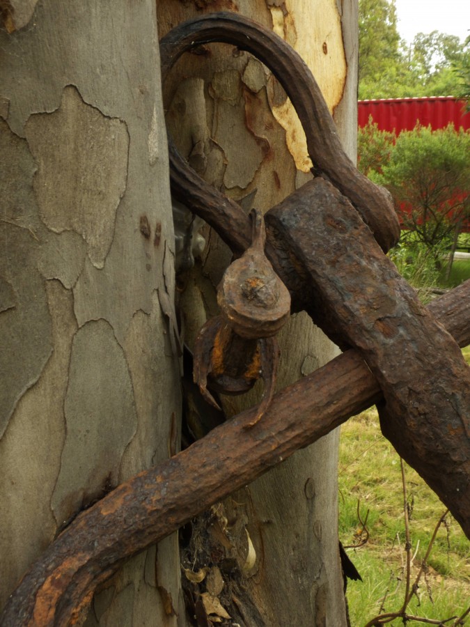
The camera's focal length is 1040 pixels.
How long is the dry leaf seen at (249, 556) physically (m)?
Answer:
0.05
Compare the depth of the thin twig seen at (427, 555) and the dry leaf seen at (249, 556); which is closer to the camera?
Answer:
dry leaf
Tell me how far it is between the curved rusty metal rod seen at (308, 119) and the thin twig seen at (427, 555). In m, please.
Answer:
0.86
